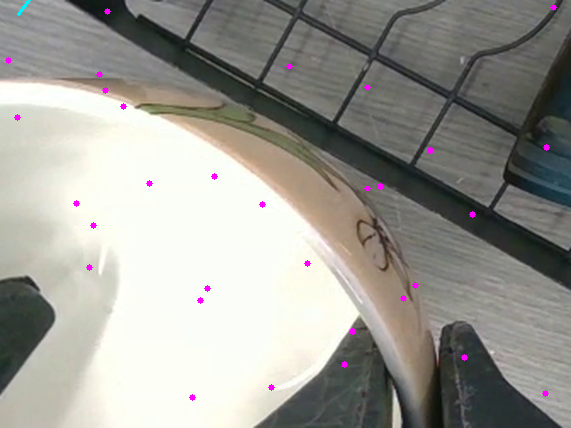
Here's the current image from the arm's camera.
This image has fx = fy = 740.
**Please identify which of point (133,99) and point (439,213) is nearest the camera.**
That's point (133,99).

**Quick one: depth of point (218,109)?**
That's 12.4 cm.

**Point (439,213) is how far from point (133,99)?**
Just about 20.2 cm.

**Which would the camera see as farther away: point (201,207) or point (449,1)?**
Point (449,1), by depth.

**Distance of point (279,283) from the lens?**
Its depth is about 16.7 cm.

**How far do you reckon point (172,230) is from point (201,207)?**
roughly 0.9 cm

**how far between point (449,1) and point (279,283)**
I'd say 18.0 cm.

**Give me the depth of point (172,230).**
Looks like 16.9 cm.

